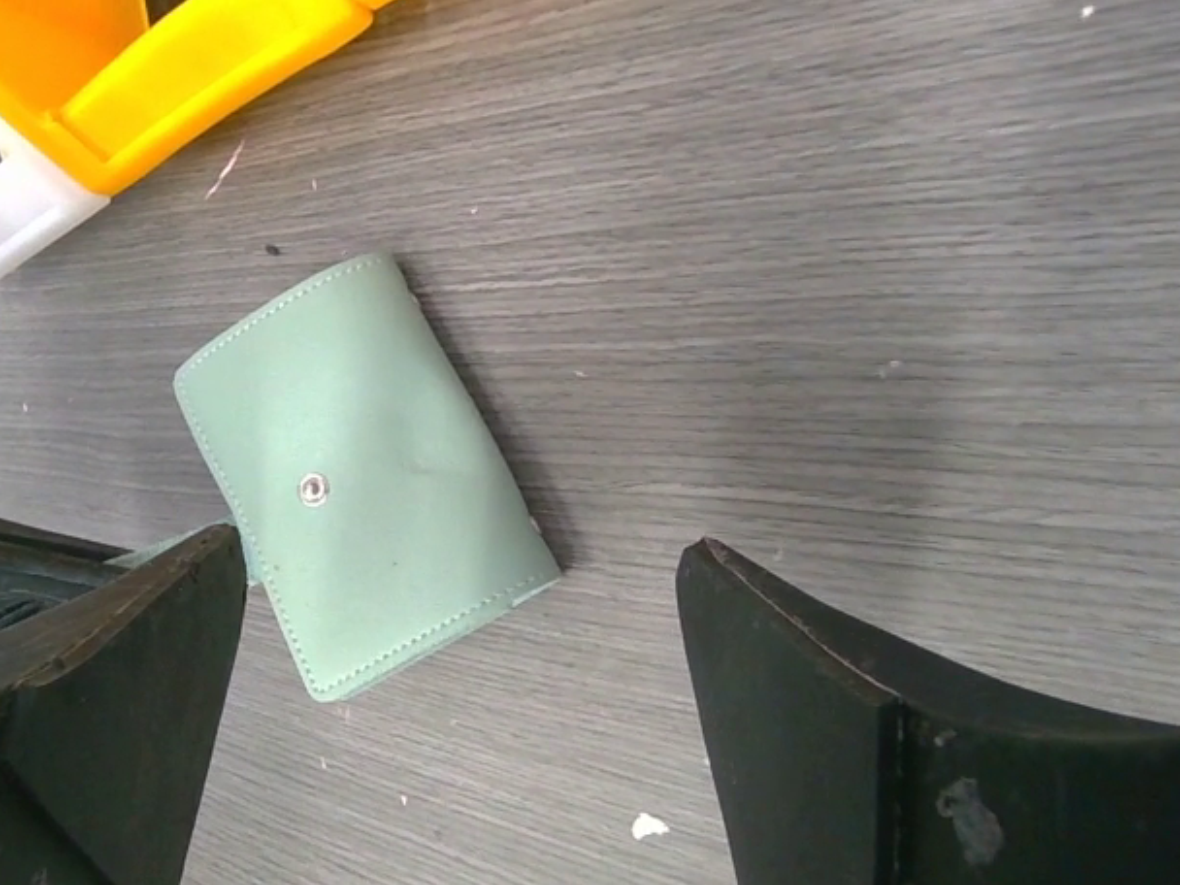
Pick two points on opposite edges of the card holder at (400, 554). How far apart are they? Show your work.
Physical size ≈ 10.3 cm
Edges: (270, 303), (441, 645)
Size in pixels = √((441 − 270)² + (645 − 303)²) = 382 px
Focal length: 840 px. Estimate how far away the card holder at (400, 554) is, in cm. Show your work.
Depth = focal length × physical size / size in pixels = 840 × 10.3 / 382 = 22.6 cm
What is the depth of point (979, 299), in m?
0.17
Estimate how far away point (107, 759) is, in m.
0.10
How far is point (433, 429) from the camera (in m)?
0.22
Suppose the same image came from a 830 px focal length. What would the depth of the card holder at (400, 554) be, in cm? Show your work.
Depth = focal length × physical size / size in pixels = 830 × 10.3 / 382 = 22.4 cm
